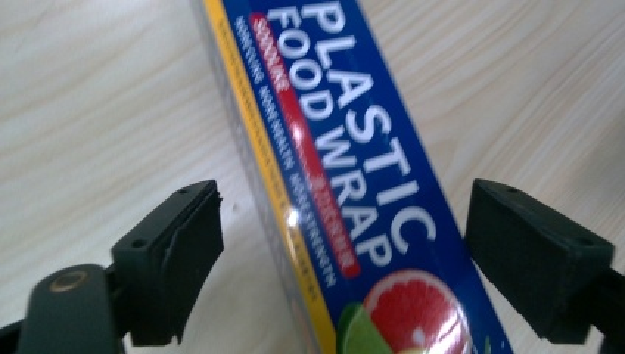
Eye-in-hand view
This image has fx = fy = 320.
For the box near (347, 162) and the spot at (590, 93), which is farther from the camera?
The spot at (590, 93)
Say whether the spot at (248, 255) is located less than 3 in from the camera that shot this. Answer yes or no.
No
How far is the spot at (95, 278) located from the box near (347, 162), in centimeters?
7 cm
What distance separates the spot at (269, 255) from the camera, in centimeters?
13 cm
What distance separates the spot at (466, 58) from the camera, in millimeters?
179 mm
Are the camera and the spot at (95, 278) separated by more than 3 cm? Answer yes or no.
Yes
